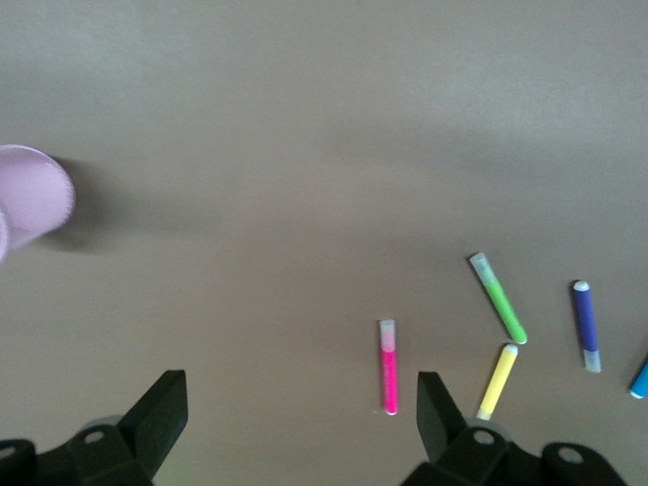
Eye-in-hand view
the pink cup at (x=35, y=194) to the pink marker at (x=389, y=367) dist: 15.1 in
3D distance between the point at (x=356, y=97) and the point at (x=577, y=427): 20.2 in
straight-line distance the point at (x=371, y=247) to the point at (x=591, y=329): 10.9 in
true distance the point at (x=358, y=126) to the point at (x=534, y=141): 6.8 in
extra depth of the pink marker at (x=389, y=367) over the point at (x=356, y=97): 4.0 in
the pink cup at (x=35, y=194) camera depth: 12.5 in
